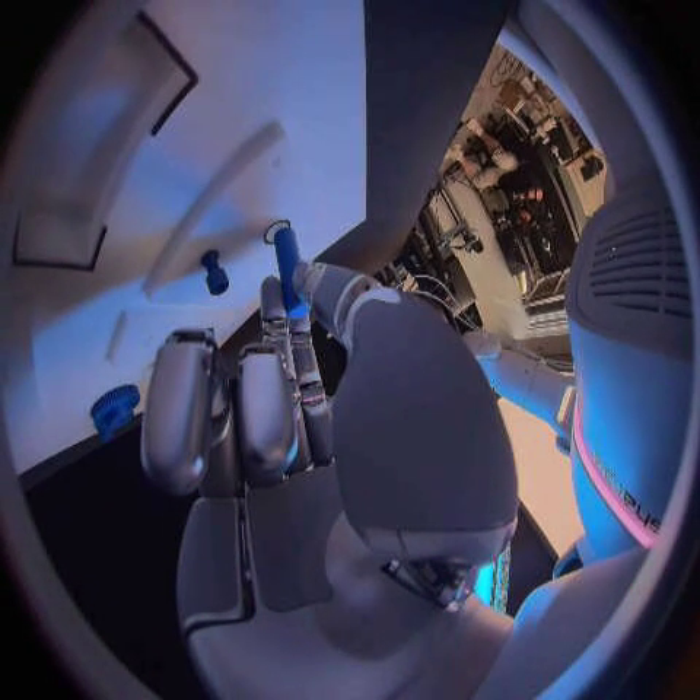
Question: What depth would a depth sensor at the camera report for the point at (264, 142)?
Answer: 0.070 m

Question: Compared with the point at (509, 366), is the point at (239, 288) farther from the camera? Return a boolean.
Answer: false

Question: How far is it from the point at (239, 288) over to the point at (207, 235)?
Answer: 0.079 m

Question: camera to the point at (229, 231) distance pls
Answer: 0.101 m

